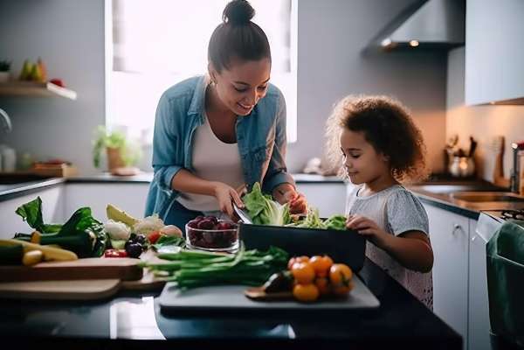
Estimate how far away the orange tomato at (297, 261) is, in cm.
107.6
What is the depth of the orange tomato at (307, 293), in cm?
102.5
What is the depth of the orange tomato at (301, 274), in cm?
103.2
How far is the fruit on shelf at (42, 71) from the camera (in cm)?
389.5
